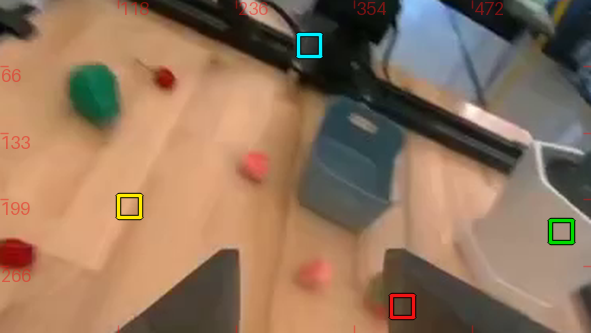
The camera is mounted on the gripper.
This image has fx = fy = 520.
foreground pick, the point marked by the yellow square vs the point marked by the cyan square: point marked by the yellow square
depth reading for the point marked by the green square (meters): 0.50
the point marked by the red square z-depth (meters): 0.10
